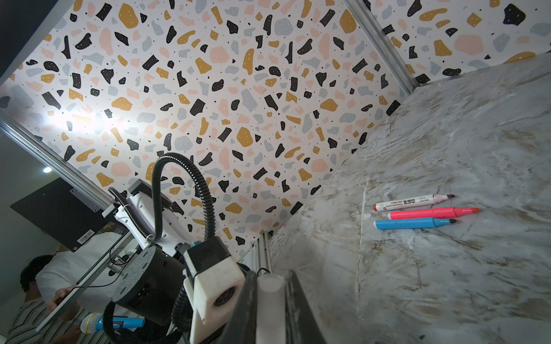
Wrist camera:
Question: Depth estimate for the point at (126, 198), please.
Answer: 38 cm

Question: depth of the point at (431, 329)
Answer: 23 cm

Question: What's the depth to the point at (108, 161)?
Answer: 66 cm

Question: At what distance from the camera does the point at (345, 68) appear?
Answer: 68 cm

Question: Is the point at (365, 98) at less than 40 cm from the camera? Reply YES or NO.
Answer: NO

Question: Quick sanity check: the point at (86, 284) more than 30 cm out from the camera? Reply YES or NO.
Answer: YES

